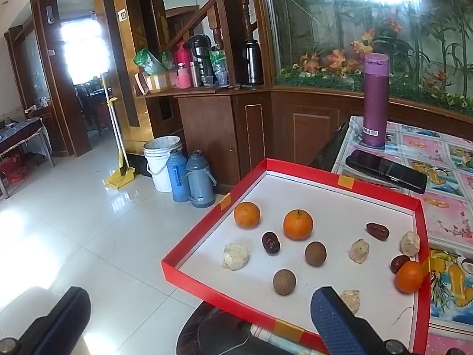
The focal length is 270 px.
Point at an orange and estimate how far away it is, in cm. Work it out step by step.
Pixel: (298, 224)
Edges: (298, 209), (298, 240)
Span in pixels = 240 − 209 = 31 px
True span ≈ 3.5 cm
Distance from the camera = focal length × true span ÷ span in pixels = 270 × 3.5 ÷ 31 = 30.5 cm
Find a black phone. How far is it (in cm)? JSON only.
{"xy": [380, 168], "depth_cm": 41.0}
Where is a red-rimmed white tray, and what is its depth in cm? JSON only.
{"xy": [341, 203], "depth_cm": 34.4}
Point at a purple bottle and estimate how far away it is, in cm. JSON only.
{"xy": [375, 70], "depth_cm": 43.2}
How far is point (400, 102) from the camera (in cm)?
100.0
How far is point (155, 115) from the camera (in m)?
2.057
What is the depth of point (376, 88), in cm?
45.6
